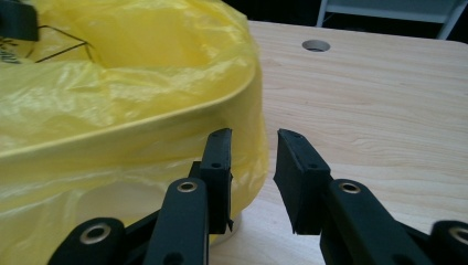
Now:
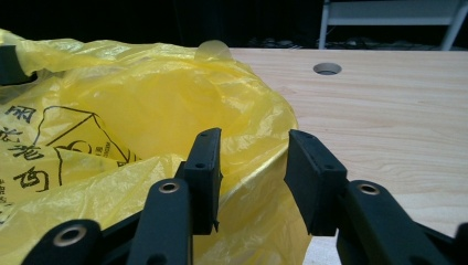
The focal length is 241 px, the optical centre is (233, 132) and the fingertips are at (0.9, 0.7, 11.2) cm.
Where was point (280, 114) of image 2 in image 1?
[244, 66]
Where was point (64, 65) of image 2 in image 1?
out of view
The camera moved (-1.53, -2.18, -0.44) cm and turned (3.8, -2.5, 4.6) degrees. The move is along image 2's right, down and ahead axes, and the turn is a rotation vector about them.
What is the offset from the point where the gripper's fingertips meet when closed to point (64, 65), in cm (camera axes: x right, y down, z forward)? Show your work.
Same point in image 1: out of view, so can't triangulate
Depth by eye ≈ 17.3 cm
Right of the camera ≈ -12.3 cm
Down from the camera ≈ -4.8 cm
From the fingertips = (right, down, depth) − fingertips = (-12.3, -4.8, 17.3) − (0.9, 0.7, 11.2) = (-13.2, -5.5, 6.1) cm
Is that point where the fingertips would close? no
